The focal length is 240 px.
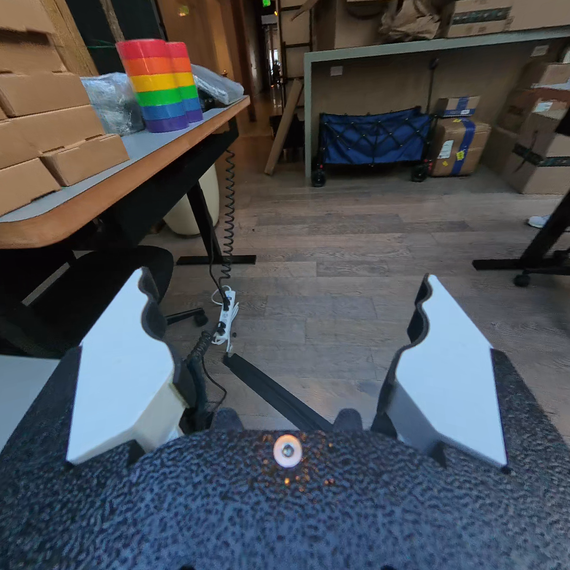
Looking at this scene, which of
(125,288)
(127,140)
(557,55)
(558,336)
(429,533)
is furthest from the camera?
(557,55)

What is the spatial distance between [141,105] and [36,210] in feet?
1.386

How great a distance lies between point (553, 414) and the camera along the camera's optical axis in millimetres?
877

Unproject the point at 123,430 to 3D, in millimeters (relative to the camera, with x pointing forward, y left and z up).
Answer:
(56, 38, -34)

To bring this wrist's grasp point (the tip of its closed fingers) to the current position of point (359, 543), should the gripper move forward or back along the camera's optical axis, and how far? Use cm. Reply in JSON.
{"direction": "back", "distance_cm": 11.3}

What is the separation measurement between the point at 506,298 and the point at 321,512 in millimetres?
1725

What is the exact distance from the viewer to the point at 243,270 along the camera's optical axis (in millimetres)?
1633

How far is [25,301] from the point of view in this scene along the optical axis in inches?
55.15

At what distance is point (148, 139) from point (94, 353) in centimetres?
58.3

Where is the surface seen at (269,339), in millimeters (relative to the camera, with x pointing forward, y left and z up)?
(1210, 80, -277)

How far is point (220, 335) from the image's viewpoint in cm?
103.0

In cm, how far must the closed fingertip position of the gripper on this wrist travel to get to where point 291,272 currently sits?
143.9

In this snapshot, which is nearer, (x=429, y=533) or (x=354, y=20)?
(x=429, y=533)

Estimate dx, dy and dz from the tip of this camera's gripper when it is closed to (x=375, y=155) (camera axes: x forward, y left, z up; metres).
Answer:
(2.263, -0.910, 1.293)

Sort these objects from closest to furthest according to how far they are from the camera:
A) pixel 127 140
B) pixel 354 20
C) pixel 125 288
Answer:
pixel 125 288 → pixel 127 140 → pixel 354 20

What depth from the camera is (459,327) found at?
8.6 cm

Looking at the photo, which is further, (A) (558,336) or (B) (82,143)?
(A) (558,336)

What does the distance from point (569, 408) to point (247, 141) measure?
5168 mm

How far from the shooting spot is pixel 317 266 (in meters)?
1.617

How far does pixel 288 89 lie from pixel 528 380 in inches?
203.21

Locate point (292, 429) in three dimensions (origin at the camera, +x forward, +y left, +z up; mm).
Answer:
(902, -27, -545)

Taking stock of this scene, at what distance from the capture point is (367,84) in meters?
2.470

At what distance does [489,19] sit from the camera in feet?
6.289

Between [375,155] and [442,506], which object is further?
[375,155]

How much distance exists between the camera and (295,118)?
3.087m

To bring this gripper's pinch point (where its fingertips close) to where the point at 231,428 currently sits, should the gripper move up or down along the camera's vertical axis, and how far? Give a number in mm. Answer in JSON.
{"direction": "down", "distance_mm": 49}

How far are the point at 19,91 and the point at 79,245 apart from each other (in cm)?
24.4
